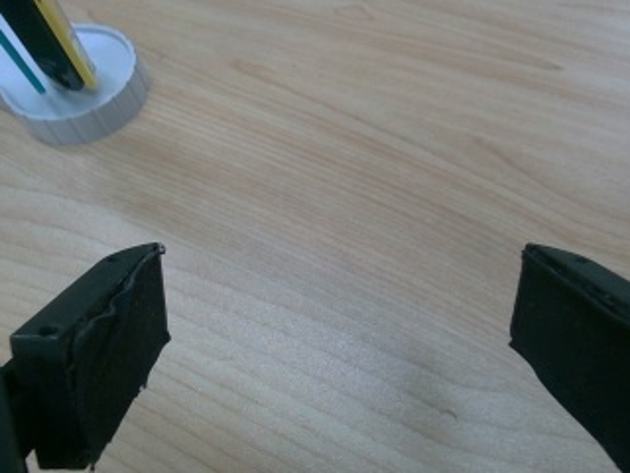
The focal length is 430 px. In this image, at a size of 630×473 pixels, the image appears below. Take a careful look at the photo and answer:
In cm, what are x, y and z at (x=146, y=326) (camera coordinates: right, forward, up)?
(-3.3, 8.4, -1.8)

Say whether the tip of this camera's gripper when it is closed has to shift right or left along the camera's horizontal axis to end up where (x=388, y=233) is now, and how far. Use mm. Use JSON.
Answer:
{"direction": "right", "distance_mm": 22}

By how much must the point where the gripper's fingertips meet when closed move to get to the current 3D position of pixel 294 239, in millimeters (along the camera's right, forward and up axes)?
(-13, 47, 5)

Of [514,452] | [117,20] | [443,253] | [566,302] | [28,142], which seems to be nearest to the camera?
[566,302]

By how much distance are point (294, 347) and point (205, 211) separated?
63 millimetres

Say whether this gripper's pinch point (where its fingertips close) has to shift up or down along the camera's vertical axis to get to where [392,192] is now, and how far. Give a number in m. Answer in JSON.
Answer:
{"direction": "up", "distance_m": 0.024}

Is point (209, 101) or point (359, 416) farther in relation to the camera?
point (209, 101)

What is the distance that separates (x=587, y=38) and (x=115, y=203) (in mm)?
229

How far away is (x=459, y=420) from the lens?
0.132m

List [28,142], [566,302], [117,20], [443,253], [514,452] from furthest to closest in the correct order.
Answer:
[117,20] > [28,142] > [443,253] > [514,452] > [566,302]

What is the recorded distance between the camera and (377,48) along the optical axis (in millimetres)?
205

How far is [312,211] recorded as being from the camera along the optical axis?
165mm

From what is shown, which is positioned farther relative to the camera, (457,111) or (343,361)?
(457,111)

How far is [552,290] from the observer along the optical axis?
3.34 inches

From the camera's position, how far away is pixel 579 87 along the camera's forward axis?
19.3 cm

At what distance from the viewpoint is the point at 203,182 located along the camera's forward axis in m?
0.171

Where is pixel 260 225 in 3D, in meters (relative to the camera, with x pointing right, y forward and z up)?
(-0.021, 0.162, 0.004)

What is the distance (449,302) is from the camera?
5.86 inches

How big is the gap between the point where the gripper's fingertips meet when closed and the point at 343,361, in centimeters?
4.4

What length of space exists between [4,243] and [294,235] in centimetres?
11.1

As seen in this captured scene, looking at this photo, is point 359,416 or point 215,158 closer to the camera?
point 359,416

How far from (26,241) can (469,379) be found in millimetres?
167

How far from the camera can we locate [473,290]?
15.1 cm

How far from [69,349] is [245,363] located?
0.278 feet

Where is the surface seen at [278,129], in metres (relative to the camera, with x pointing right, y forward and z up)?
(-0.016, 0.183, 0.046)

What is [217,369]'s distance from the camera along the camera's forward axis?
139 millimetres
